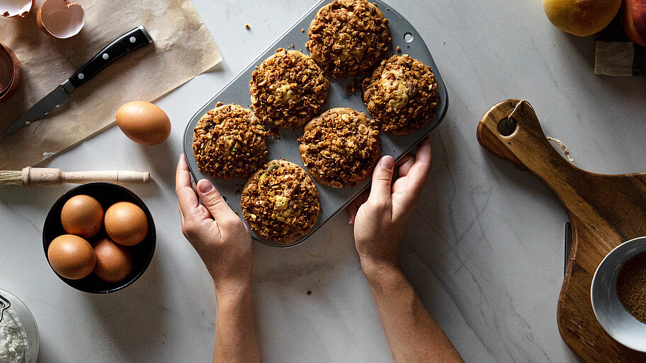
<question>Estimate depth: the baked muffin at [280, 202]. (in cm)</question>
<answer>Roughly 52.8 centimetres.</answer>
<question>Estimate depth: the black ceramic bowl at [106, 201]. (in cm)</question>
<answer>Roughly 55.4 centimetres.</answer>
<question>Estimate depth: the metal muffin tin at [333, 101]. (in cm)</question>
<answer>Roughly 56.0 centimetres.</answer>
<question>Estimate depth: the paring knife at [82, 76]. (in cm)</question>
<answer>Roughly 57.1 centimetres.</answer>
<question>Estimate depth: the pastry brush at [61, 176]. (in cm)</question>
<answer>Roughly 56.9 centimetres.</answer>
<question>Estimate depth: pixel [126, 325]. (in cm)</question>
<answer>Roughly 59.6 centimetres.</answer>
